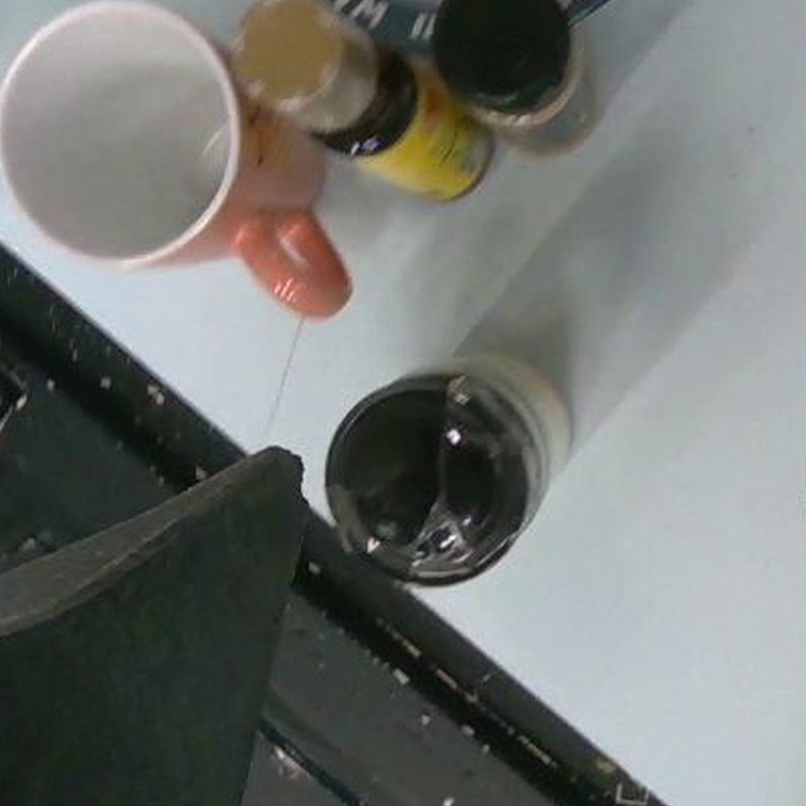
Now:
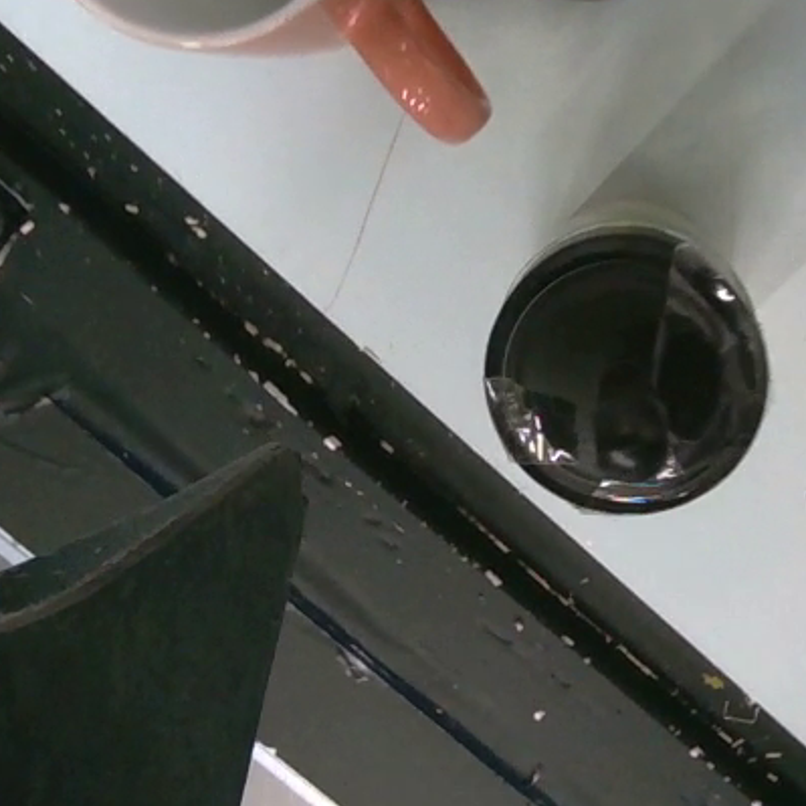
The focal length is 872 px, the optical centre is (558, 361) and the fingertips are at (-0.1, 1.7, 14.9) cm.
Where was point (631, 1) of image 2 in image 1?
[472, 201]
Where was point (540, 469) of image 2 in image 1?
[372, 557]
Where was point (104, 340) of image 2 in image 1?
[80, 489]
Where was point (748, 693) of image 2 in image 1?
[635, 778]
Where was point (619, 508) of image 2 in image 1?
[430, 581]
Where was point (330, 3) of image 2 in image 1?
[218, 226]
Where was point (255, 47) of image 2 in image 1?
[171, 261]
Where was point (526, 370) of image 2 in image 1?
[353, 482]
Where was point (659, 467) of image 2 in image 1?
[449, 545]
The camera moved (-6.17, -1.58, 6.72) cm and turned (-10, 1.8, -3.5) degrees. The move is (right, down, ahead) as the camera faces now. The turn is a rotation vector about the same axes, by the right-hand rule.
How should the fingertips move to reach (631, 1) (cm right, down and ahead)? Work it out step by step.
Match in image 1: (472, 201)
Lens distortion: small
Corrected for the turn = (472, 201) rotated by (10, -1.8, 3.5) degrees = (454, 30)
Parallax in x = 454 - 631 = -177 px
Pixels from centre = 454 - 558 = -104 px
Depth = (focal length · move right - pixels from centre · move ahead) / parallax = (872 · (-6.17) - (-104) · 6.72) / (-177) = (-5380.24 - (-698.88)) / (-177) = -4681.36 / (-177) = 26.4 cm
Right of the camera = (x - centre x) · depth / focal length = (631 - 558) · 26.4 / 872 = 2.2 cm
Down from the camera = (y - centre y) · depth / focal length = (1 - 361) · 26.4 / 872 = -10.9 cm
From the fingertips = (right, down, depth) - fingertips = (2.2, -10.9, 26.4) - (-0.1, 1.7, 14.9) = (2.3, -12.6, 11.5) cm
Between the fingers? no
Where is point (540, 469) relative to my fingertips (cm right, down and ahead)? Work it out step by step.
Match in image 1: (372, 557)
Lens distortion: small
Corrected for the turn = (372, 557) rotated by (10, -1.8, 3.5) degrees = (341, 390)
Parallax in x = 341 - 540 = -199 px
Pixels from centre = 341 - 558 = -217 px
Depth = (focal length · move right - pixels from centre · move ahead) / parallax = (872 · (-6.17) - (-217) · 6.72) / (-199) = (-5380.24 - (-1458.24)) / (-199) = -3922 / (-199) = 19.7 cm
Right of the camera = (x - centre x) · depth / focal length = (540 - 558) · 19.7 / 872 = -0.4 cm
Down from the camera = (y - centre y) · depth / focal length = (469 - 361) · 19.7 / 872 = 2.4 cm
From the fingertips = (right, down, depth) - fingertips = (-0.4, 2.4, 19.7) - (-0.1, 1.7, 14.9) = (-0.3, 0.7, 4.8) cm
Between the fingers? no
